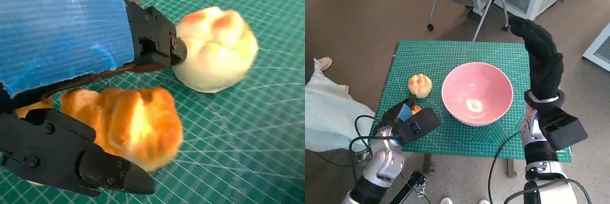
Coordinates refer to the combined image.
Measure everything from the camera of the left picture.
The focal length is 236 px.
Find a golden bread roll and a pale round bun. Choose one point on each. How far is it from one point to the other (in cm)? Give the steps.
Golden bread roll: pixel (128, 125), depth ≈ 13.2 cm
Pale round bun: pixel (214, 48), depth ≈ 17.0 cm
Offset in the image plane ≈ 8.3 cm
Depth offset = 17.0 − 13.2 = 3.8 cm
Straight-line distance = √(offset in the image plane² + depth offset²) = √(8.3² + 3.8²) = 9.1 cm
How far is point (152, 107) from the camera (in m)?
0.145
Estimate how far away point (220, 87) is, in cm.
18.4
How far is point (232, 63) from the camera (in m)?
0.172
